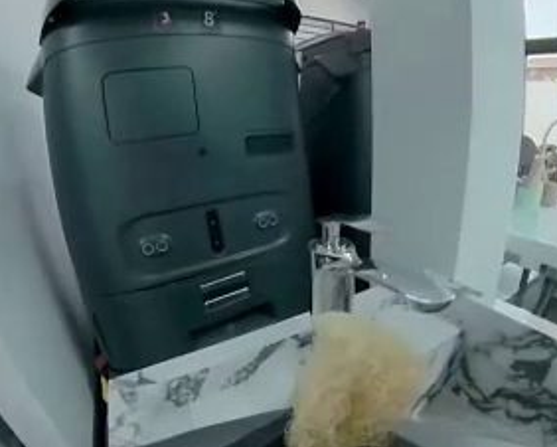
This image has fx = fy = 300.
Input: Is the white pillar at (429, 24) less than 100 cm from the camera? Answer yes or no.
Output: Yes.
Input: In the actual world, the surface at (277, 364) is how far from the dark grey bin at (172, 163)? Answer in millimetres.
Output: 395
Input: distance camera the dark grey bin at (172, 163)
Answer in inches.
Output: 21
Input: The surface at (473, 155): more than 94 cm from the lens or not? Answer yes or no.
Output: No.
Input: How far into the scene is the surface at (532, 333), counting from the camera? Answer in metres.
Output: 0.25
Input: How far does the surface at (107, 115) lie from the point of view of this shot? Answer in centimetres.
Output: 47
